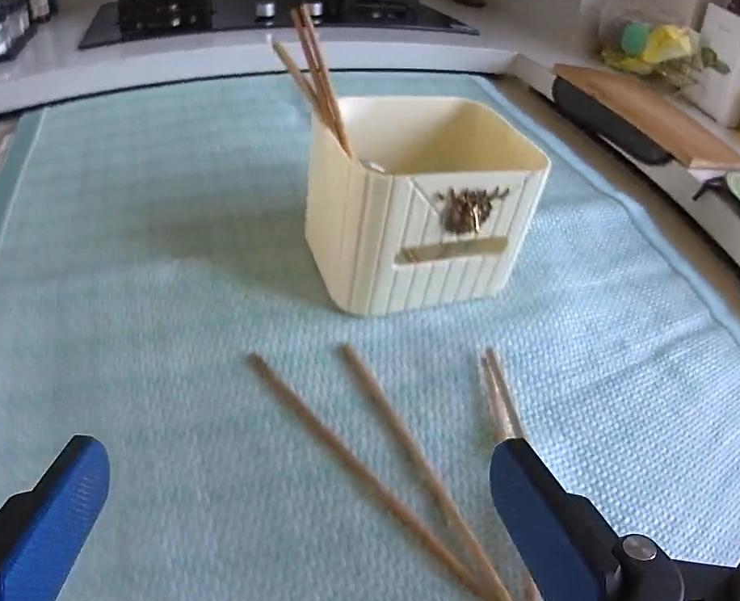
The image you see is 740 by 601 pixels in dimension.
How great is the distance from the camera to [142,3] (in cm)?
74.8

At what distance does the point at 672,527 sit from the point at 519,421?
148mm

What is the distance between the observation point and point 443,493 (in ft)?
0.933

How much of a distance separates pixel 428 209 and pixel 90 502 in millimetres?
276

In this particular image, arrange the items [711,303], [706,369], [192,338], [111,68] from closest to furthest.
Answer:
1. [192,338]
2. [706,369]
3. [711,303]
4. [111,68]

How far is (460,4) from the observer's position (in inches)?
45.74

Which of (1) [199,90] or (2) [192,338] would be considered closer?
(2) [192,338]

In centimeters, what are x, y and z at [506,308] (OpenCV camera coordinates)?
(11.8, 0.6, 41.9)

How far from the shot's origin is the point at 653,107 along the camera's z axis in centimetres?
70.1

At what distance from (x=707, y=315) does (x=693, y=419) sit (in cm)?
16.3

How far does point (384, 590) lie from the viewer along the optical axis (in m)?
0.242

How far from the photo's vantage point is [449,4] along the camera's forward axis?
3.712ft

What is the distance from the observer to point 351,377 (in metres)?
0.345

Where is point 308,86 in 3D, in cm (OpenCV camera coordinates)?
(-4.0, -15.3, 33.1)

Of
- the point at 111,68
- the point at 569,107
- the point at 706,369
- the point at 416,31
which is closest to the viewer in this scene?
the point at 706,369

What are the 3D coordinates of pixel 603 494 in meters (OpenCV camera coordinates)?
(0.165, 0.131, 0.300)

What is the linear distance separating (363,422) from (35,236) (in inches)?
13.97

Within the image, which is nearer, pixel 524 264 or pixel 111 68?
pixel 524 264

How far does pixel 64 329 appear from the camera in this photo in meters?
0.331

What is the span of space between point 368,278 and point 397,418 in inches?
3.98

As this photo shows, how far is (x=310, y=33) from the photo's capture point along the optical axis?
30.9cm

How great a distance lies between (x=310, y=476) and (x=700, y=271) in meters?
0.522

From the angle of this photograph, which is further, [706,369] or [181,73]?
[181,73]
